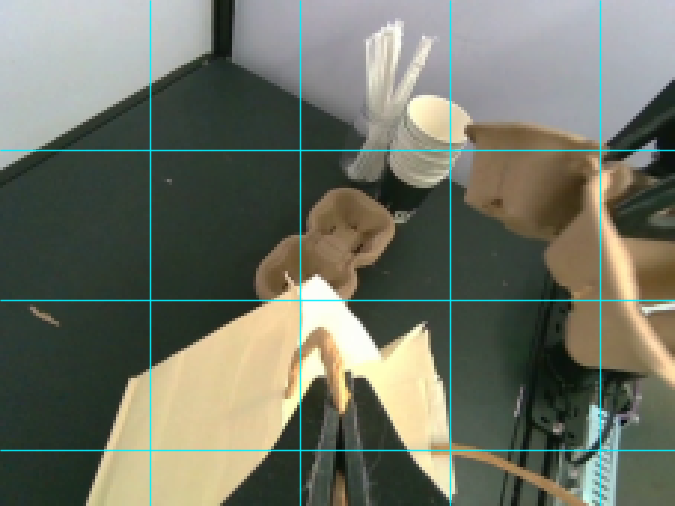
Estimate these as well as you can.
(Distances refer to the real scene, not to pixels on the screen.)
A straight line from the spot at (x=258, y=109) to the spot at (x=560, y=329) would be 59.7 centimetres long.
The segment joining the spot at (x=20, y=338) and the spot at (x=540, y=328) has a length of 64.0 centimetres.
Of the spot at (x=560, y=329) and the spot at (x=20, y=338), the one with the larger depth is the spot at (x=560, y=329).
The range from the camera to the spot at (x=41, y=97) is 54.1 centimetres.
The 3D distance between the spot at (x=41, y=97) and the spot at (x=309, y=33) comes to 43.3 centimetres.
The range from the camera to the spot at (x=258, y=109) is 72.2 centimetres.
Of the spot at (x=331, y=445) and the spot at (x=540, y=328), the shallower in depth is the spot at (x=331, y=445).
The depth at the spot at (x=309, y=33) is 73.3 centimetres.
